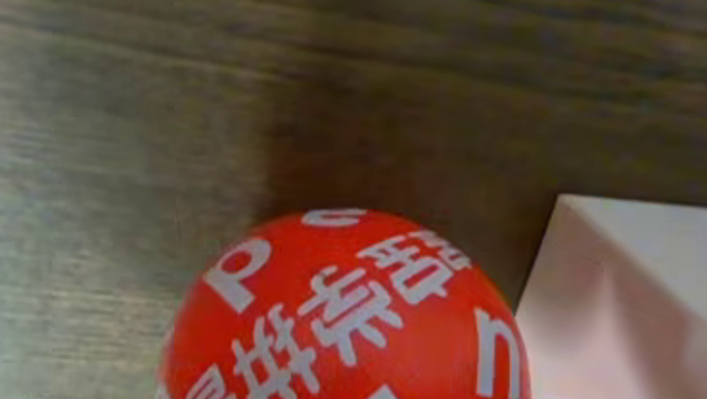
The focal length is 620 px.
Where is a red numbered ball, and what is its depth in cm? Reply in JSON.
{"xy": [345, 388], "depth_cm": 8.1}
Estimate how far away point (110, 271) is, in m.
0.133
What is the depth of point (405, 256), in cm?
9.4
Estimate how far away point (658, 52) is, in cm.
12.2
